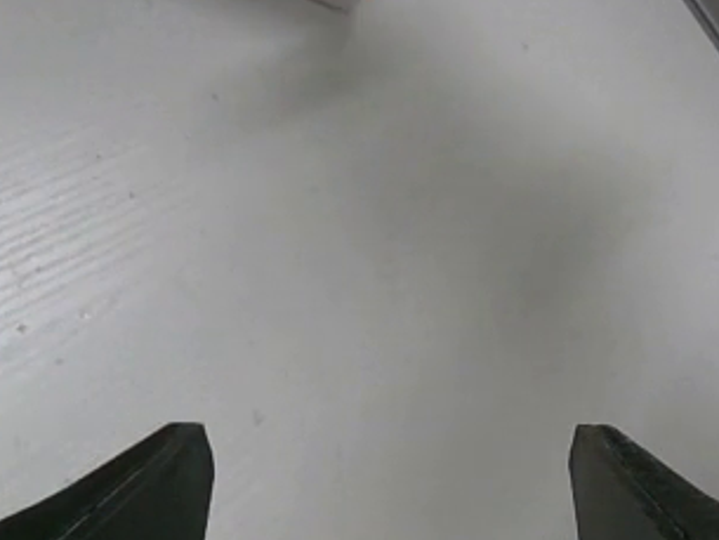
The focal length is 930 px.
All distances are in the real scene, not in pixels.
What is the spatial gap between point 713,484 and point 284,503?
0.231m

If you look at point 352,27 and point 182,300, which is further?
point 352,27

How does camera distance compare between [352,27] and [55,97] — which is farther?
[352,27]

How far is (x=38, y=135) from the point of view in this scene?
0.324m

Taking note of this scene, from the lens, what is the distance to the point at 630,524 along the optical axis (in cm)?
10.1

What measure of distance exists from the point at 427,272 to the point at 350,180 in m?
0.050

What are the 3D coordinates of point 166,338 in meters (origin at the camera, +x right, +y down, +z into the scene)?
(-0.065, 0.024, 0.317)

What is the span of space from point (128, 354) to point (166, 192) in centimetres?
6.5

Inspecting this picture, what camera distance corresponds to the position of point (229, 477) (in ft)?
1.008

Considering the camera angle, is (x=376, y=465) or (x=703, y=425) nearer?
(x=376, y=465)

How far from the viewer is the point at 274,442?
32.1 cm

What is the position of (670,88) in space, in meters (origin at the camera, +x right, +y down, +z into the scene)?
(0.188, -0.110, 0.556)

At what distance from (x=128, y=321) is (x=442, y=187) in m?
0.163

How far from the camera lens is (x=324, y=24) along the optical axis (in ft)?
1.374

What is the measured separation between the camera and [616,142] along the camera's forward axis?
0.503 meters

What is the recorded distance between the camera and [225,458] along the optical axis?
309 mm

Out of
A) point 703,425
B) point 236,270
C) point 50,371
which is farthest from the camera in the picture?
point 703,425

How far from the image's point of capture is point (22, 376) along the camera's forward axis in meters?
0.287

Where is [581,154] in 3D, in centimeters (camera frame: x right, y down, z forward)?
(11.6, -6.0, 48.1)

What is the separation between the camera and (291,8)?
1.352ft

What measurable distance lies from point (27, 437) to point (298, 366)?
0.098 m

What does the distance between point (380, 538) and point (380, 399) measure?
53 mm

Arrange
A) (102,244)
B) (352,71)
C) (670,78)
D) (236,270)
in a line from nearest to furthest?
(102,244) < (236,270) < (352,71) < (670,78)
